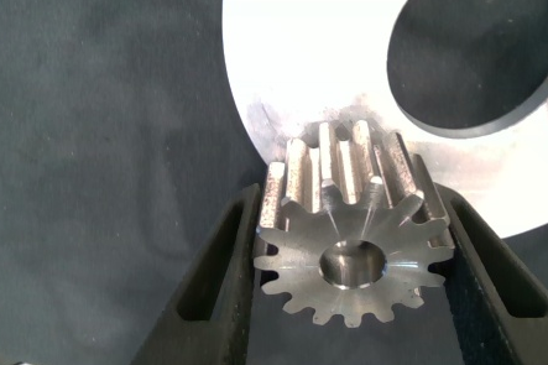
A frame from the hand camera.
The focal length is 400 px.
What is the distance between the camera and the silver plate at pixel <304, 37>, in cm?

10.6 centimeters

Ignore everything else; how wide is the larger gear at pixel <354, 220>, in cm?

4.6 centimeters

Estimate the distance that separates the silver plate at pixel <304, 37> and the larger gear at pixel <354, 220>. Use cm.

5.1 centimeters

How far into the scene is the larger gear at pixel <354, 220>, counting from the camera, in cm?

9.2 centimeters

